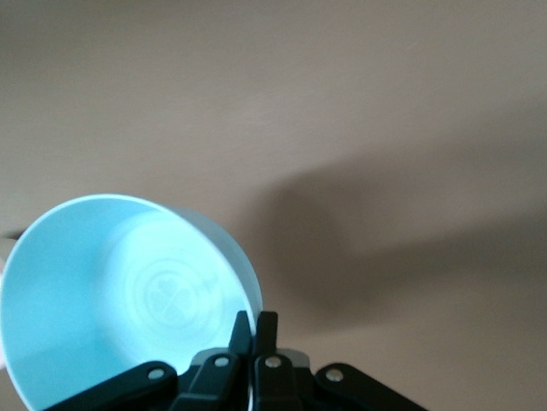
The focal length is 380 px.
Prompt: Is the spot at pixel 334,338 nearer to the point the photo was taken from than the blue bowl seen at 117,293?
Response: no

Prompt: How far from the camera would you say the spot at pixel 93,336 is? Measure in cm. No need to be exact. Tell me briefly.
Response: Close to 20 centimeters.

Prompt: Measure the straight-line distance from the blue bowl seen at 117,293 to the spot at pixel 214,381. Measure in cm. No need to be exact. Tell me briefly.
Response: Roughly 11 centimeters.

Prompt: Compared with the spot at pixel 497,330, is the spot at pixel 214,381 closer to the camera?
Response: yes

